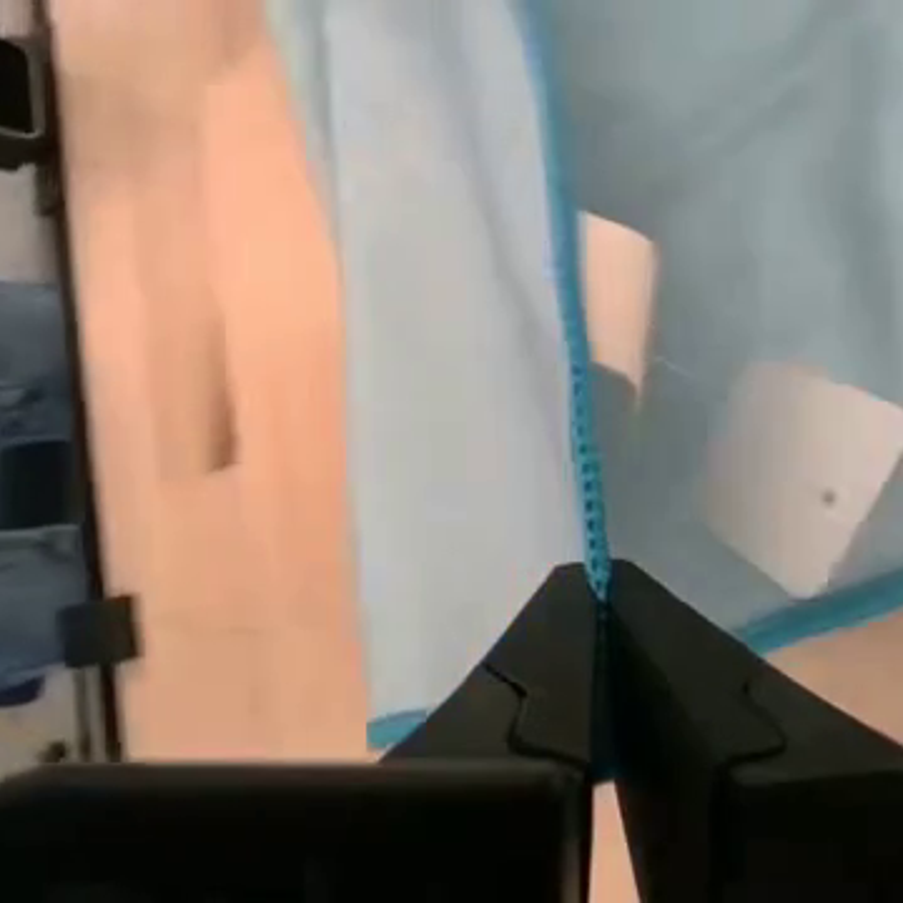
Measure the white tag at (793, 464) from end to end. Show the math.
Real size ≈ 4.1 cm
Edges: (742, 554), (839, 385)
Apparent size = √((839 − 742)² + (554 − 385)²) = 195 px
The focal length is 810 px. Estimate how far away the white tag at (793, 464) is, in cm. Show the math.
Depth = focal length × real size / apparent size = 810 × 4.1 / 195 = 17.0 cm
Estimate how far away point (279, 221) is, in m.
0.26
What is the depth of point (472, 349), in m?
0.21
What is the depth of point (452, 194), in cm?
20.9
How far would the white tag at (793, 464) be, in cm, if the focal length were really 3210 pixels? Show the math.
Depth = focal length × real size / apparent size = 3210 × 4.1 / 195 = 67.5 cm
